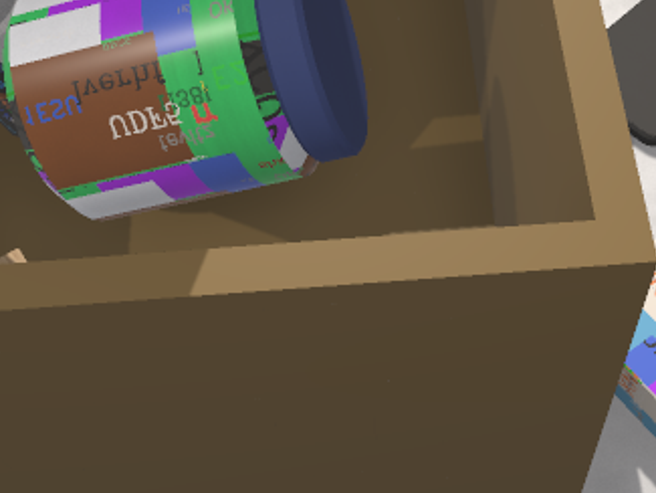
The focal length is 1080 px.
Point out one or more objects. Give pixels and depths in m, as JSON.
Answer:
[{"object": "jar", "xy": [186, 73], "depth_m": 0.333}]

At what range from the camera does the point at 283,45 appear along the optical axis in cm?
32.8

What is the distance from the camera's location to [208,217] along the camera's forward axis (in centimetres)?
54.6

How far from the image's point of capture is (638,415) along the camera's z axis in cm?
46.8

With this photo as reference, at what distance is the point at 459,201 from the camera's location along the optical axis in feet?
1.77

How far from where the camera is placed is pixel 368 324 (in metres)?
0.28
